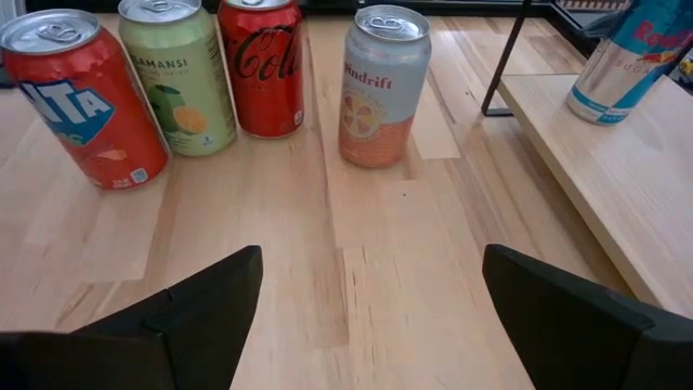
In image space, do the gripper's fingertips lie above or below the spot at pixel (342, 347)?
above
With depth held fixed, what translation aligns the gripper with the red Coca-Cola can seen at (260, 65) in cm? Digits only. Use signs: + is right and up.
(-7.7, +5.6)
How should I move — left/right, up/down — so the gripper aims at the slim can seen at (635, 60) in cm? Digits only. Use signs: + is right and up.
(+21.6, +6.1)
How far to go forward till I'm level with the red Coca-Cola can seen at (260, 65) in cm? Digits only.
20.1
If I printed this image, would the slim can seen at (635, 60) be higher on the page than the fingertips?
yes
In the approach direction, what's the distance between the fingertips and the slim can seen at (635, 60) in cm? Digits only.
19.6
